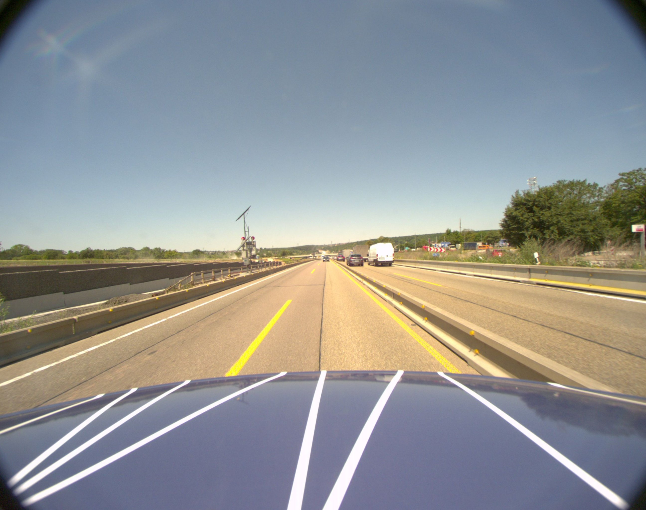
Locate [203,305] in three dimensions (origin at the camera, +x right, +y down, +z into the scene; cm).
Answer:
(-452, 182, 850)

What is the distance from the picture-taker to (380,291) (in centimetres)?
805

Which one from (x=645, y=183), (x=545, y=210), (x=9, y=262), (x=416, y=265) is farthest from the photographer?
(x=9, y=262)

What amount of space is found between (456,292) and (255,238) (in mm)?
16958

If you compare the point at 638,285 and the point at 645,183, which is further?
the point at 645,183

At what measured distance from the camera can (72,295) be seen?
104 ft

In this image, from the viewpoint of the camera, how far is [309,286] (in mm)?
12278

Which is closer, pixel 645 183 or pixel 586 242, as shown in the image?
pixel 586 242

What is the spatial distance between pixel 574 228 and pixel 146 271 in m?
68.1

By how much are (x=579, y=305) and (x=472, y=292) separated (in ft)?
9.53

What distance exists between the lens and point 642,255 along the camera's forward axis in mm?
7495

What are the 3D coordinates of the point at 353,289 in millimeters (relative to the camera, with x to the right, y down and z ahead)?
(1353, 1497, 10662)

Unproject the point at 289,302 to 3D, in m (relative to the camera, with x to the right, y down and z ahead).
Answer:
(-1.23, 1.61, 8.07)

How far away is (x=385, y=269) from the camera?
2275 centimetres

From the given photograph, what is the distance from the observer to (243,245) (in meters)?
19.2

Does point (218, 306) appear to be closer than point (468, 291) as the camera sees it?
Yes

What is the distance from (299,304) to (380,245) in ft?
64.1

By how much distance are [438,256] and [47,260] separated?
381 feet

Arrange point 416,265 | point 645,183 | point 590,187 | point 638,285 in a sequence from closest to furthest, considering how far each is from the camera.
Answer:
point 638,285, point 416,265, point 645,183, point 590,187

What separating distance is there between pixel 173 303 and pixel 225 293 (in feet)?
10.7

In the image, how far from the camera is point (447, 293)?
9062 millimetres

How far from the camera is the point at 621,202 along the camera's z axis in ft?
133

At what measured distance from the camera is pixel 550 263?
381 inches
